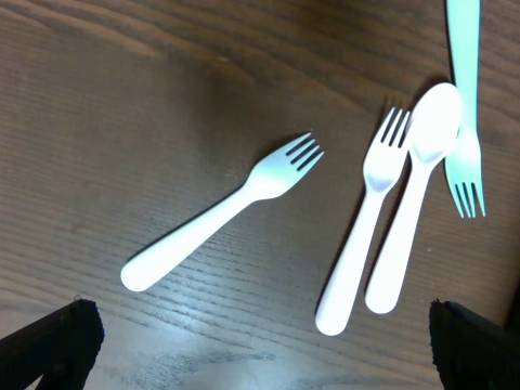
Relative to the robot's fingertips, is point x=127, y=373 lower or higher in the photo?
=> Point x=127, y=373 is lower in the photo.
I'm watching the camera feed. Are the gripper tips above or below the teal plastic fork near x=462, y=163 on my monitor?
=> The gripper tips appear below the teal plastic fork near x=462, y=163 in the photo.
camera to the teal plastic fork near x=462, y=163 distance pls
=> As far as I can tell, the teal plastic fork near x=462, y=163 is 24.0 cm from the camera.
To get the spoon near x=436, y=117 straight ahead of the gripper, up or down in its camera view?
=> To point straight at the spoon near x=436, y=117, the robot's hand shifts in its camera picture up.
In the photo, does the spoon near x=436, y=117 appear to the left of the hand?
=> No
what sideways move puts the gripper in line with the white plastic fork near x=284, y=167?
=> In the left-right direction, the white plastic fork near x=284, y=167 is displaced from the claw by 1.6 cm to the right.
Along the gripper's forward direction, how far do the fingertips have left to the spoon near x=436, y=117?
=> The spoon near x=436, y=117 lies ahead of the gripper tips, along the gripper axis, by 16.0 cm.
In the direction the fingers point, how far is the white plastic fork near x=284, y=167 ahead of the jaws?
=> For the fingertips to be even with the white plastic fork near x=284, y=167, the arm must advance 14.3 cm.
